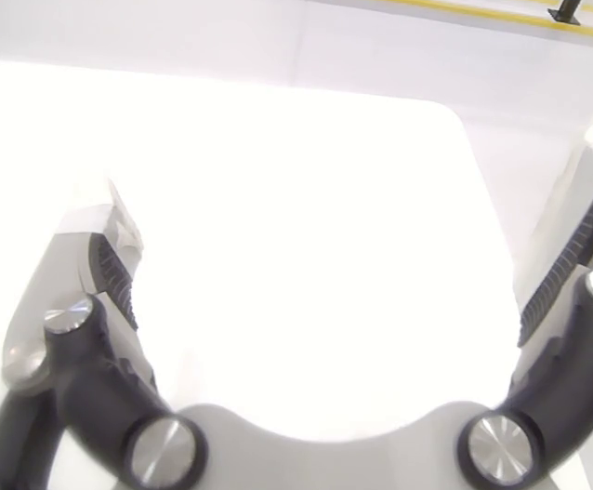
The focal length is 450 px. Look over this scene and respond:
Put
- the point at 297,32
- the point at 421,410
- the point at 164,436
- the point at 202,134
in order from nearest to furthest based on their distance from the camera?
the point at 164,436, the point at 421,410, the point at 202,134, the point at 297,32

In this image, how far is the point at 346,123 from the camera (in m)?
0.420

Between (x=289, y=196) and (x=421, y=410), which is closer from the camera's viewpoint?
(x=421, y=410)

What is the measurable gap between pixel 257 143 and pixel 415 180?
5.65 inches

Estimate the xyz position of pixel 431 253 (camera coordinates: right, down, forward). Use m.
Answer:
(0.101, 0.006, 0.341)

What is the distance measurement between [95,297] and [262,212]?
0.264 meters

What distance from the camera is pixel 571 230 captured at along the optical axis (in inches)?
3.45

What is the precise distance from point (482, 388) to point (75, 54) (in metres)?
1.645

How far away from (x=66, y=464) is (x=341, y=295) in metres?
0.174

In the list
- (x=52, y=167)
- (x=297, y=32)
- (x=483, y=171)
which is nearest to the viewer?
(x=52, y=167)

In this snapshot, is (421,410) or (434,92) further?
(434,92)

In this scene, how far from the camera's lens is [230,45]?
156.0 cm

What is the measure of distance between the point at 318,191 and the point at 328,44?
145.6cm

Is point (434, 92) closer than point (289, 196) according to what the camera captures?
No

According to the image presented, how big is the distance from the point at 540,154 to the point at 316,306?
1399 mm

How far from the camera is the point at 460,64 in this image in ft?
5.384

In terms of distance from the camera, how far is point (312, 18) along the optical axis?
1.709 meters

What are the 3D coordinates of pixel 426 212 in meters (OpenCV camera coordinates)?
(0.104, -0.026, 0.363)

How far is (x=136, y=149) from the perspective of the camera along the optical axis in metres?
0.381

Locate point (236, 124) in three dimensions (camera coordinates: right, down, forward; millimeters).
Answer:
(-58, -112, 409)

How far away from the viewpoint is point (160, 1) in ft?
5.489

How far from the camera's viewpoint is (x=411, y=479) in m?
0.061

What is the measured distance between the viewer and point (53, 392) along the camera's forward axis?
0.300 feet
